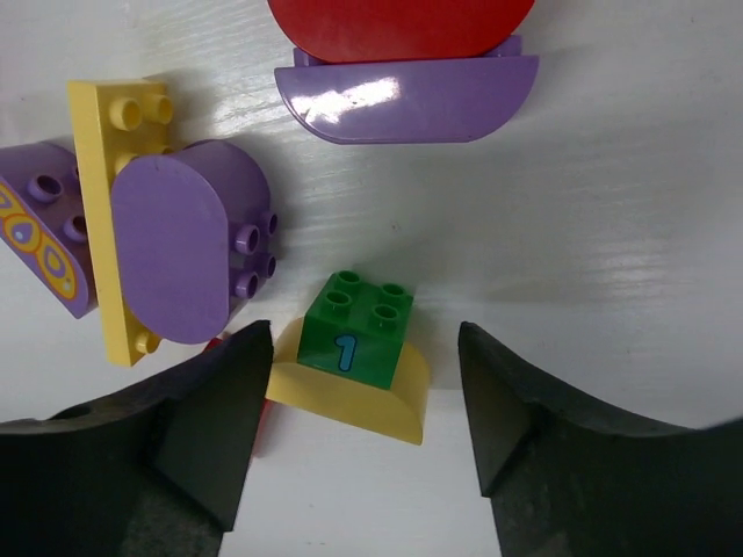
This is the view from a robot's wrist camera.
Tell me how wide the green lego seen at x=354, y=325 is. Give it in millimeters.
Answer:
Looks like 33 mm.
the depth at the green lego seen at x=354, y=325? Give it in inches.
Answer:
Approximately 5.8 in.
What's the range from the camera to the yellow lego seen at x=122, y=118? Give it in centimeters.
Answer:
About 12.9 cm from the camera.
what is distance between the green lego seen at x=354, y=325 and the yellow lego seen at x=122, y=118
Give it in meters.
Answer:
They're about 0.091 m apart.
